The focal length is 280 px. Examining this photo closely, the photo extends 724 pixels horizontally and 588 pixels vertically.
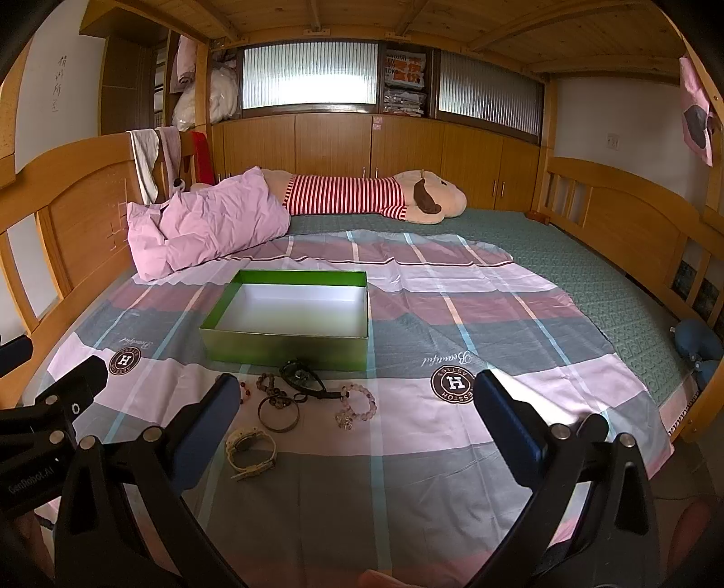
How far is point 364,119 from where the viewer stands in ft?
3.91

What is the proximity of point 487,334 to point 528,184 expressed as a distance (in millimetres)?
1430

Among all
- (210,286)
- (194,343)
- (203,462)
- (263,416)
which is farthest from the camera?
(210,286)

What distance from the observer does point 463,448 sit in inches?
12.28

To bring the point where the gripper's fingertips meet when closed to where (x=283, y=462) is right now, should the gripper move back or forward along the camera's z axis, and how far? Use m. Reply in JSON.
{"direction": "forward", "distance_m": 0.165}

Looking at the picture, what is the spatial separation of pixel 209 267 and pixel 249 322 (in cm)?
32.0

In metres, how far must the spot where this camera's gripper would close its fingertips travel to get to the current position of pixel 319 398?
0.29

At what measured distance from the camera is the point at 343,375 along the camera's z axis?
0.43 metres

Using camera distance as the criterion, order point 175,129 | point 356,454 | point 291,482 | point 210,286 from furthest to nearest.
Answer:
point 175,129 > point 210,286 > point 356,454 > point 291,482

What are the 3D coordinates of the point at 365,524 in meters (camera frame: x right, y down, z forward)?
(0.008, 0.253, 0.228)

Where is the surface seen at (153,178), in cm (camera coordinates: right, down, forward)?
(-75.5, -42.8, 75.9)

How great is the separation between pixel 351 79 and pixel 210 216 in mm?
1041

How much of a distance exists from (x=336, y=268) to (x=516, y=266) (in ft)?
1.80

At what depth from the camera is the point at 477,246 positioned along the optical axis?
2.938 feet

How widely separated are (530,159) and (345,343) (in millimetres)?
1676

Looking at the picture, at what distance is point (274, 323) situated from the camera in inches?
20.84

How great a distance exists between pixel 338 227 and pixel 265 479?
913 mm

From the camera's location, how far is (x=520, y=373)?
1.379 feet

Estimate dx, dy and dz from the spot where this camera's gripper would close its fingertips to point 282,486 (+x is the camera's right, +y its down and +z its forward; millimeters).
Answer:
(-91, 191, 136)

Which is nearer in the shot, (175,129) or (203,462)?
(203,462)

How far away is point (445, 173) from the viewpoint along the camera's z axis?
1.36 metres

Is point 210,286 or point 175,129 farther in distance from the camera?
point 175,129

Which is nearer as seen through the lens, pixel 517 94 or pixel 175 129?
pixel 175 129

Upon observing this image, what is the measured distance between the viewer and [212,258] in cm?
75.3

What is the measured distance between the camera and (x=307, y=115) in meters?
1.15

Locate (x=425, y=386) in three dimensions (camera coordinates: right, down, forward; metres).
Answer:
(0.104, 0.143, 0.410)

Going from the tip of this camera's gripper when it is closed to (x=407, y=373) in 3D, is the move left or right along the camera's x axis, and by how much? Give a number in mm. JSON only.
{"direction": "right", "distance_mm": 79}
